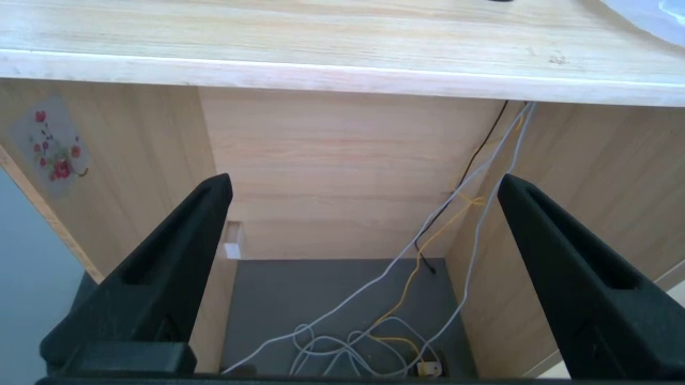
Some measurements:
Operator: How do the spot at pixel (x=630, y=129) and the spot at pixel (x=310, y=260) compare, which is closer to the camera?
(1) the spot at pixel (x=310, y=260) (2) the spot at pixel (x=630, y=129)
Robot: (2) the spot at pixel (x=630, y=129)
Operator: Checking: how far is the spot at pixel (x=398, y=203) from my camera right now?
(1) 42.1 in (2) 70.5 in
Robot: (1) 42.1 in
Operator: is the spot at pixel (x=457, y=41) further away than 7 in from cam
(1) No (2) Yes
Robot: (2) Yes
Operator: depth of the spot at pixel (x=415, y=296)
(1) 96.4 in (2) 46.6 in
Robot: (2) 46.6 in
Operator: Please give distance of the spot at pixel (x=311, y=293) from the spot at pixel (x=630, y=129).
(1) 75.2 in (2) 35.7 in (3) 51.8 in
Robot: (2) 35.7 in
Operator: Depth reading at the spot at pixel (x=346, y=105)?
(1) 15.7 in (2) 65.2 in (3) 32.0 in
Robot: (3) 32.0 in
